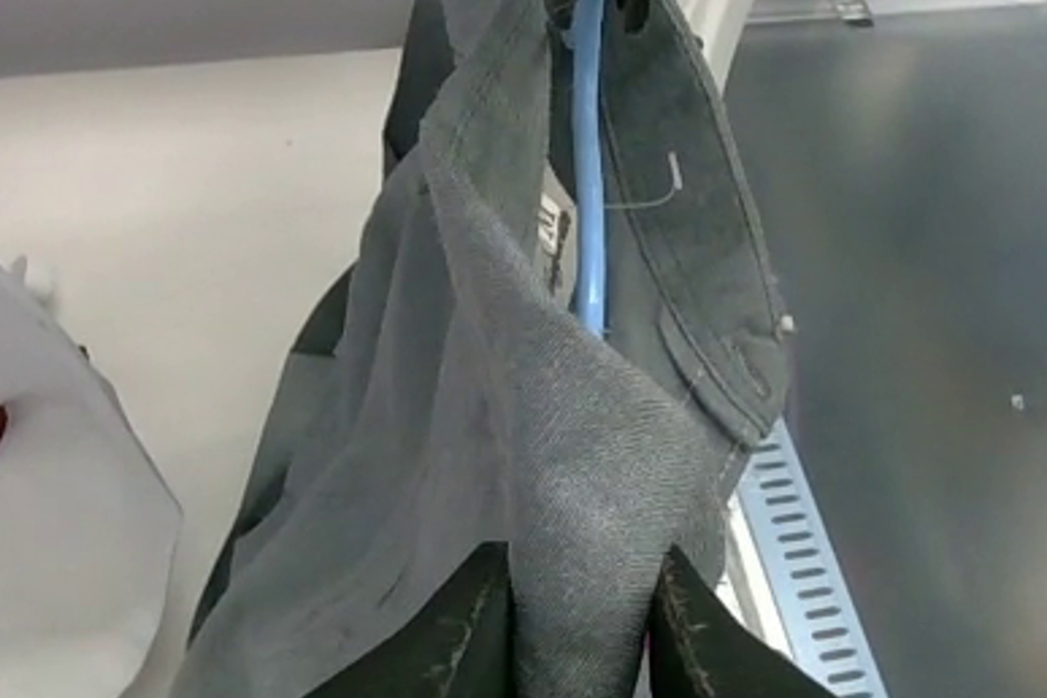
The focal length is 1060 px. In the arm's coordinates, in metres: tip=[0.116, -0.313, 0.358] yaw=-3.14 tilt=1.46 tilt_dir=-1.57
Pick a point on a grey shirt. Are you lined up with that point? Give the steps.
Grey shirt: pixel (531, 380)
Spot straight below the gripper: (575, 570)
Gap right in the image: about -0.007 m
Gap up in the image: about 0.017 m
Image right, in the arm's axes = (cos(yaw), sin(yaw)) = (cos(-3.14), sin(-3.14)) = (-1.000, -0.002)
Image up, in the arm's axes = (-sin(yaw), cos(yaw)) = (0.002, -1.000)
Move = gap right * image right + gap up * image up = -0.007 * (-1.000, -0.002) + 0.017 * (0.002, -1.000) = (0.007, -0.017) m
Goal = tip + move = (0.116, -0.313) + (0.007, -0.017) = (0.123, -0.330) m
Distance to move = sqrt(0.007^2 + (-0.017)^2) = 0.018 m
Lined up (within 0.02 m)? 0.018 < 0.02, so yes
